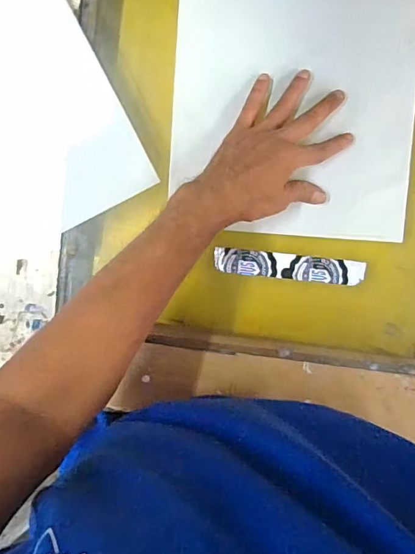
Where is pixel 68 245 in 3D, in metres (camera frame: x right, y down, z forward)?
(-0.148, -0.034, 0.500)

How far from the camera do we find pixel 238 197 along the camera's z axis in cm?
40.8

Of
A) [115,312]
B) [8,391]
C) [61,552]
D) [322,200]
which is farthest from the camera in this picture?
[322,200]

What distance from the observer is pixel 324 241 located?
53.6cm

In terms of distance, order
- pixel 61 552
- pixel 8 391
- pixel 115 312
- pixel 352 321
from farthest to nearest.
pixel 352 321, pixel 115 312, pixel 8 391, pixel 61 552

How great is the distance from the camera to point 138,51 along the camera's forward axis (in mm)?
489

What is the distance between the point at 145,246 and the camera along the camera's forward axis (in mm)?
390

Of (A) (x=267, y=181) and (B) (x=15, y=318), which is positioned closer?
(A) (x=267, y=181)

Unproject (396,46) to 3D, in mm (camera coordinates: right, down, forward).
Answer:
(192, -234, 446)

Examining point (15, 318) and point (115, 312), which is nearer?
point (115, 312)

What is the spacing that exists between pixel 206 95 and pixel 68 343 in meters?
0.281

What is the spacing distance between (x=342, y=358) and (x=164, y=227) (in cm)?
24.9

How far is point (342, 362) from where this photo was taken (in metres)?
0.506

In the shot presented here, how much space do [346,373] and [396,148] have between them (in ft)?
0.808

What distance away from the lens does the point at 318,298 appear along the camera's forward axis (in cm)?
54.6

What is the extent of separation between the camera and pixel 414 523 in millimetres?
261

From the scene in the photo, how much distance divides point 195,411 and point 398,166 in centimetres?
31.5

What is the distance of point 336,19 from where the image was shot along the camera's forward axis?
443 mm

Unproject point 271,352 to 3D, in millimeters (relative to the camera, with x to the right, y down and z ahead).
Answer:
(69, 81, 508)

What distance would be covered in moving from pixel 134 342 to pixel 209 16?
12.85 inches

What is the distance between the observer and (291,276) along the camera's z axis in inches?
19.39

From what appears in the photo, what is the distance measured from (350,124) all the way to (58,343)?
0.345m
